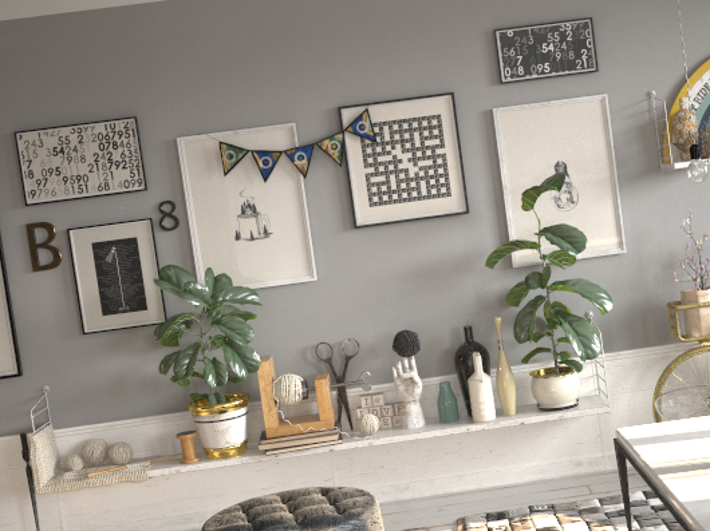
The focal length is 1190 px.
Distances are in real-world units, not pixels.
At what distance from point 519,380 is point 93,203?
2.29 metres

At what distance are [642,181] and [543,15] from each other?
3.18 feet

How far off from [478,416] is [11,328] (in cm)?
234

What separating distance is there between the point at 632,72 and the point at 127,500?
332 cm

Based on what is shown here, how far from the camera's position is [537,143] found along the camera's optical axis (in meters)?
5.85

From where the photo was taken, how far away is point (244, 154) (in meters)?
5.87

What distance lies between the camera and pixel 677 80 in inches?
229

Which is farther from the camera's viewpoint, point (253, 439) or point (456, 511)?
point (253, 439)

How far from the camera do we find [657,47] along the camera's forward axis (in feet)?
19.1

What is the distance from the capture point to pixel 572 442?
598 cm

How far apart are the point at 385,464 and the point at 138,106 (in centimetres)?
217

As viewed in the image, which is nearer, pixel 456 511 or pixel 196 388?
pixel 456 511

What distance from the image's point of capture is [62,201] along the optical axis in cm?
595

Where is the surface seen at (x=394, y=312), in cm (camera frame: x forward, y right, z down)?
(596, 20, 24)

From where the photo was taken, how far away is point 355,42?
231 inches

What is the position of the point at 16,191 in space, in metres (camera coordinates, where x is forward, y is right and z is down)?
(5.98, -1.65, -0.36)

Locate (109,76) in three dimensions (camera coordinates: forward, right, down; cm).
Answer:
(592, -120, -93)

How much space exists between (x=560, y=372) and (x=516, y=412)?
0.97ft

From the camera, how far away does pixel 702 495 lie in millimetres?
3650

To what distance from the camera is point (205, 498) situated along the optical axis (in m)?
6.07
